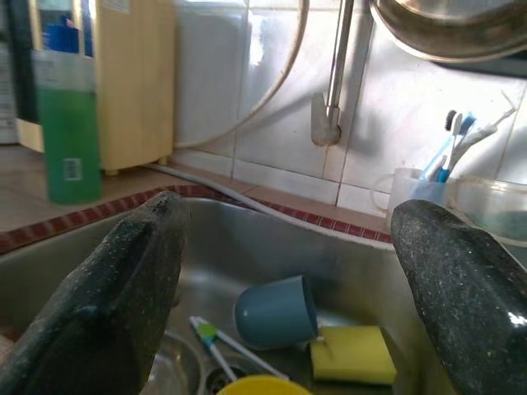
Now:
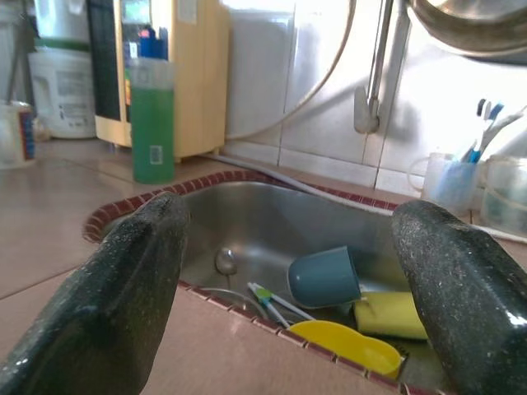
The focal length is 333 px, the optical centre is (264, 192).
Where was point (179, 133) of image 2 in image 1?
[110, 142]
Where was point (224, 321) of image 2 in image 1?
out of view
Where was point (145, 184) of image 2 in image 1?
[62, 205]
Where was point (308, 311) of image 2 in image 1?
[257, 352]
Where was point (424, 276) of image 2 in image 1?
on the gripper
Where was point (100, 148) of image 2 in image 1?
[25, 156]
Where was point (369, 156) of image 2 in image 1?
[330, 170]
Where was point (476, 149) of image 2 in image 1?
[445, 167]
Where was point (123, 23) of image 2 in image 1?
[40, 9]
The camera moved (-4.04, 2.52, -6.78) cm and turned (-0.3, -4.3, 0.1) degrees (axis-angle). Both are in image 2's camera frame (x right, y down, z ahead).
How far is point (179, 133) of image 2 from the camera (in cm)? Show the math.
Same point in image 1: (110, 142)
Lens distortion: small
Corrected for the turn = (110, 142) rotated by (0.3, 4.3, -0.1) degrees = (139, 142)
Disparity in x = 139 − 179 = -40 px
Pixels from centre = 139 − 264 = -125 px
Depth = (focal length × move right − pixels from centre × move ahead) / disparity = (333 × (-4.04) − (-125) × (-6.78)) / (-40) = (-1345.32 − 847.5) / (-40) = -2192.82 / (-40) = 54.8 cm
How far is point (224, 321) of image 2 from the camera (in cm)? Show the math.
Same point in image 1: out of view, so can't triangulate
Estimated depth ≈ 22.5 cm
